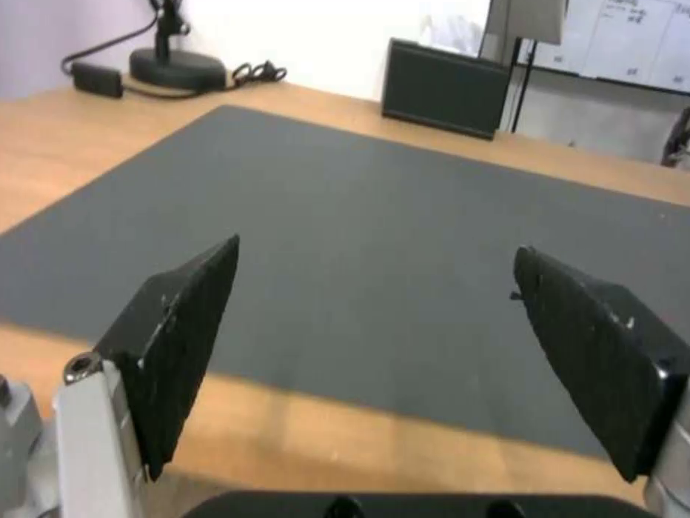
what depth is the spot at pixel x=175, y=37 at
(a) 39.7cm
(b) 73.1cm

(b) 73.1cm

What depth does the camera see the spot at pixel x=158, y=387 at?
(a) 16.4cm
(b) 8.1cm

(b) 8.1cm

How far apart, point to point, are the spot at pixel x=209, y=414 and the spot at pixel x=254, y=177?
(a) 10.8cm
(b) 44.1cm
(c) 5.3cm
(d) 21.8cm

(d) 21.8cm

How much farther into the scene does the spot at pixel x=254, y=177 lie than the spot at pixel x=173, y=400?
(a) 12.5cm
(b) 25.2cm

(b) 25.2cm

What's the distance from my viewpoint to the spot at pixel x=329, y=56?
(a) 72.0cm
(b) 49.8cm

(a) 72.0cm

